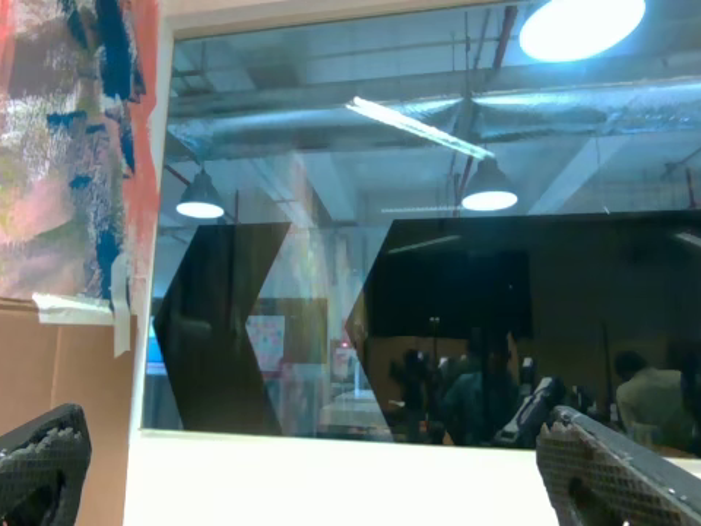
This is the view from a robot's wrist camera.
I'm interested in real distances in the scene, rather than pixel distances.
Prompt: Distance between the spot at x=526, y=126 and the spot at x=2, y=371 please
Response: approx. 96.3 cm

Prompt: Seen from the camera, which is farther off, the spot at x=399, y=25 or the spot at x=2, y=371?
Response: the spot at x=399, y=25

Prompt: Find the distance between the spot at x=181, y=123 and the spot at x=399, y=25.
Response: approx. 50.4 cm

Prompt: Which of the spot at x=617, y=335 and the spot at x=181, y=123 is at the front, depth-wise?
Response: the spot at x=617, y=335

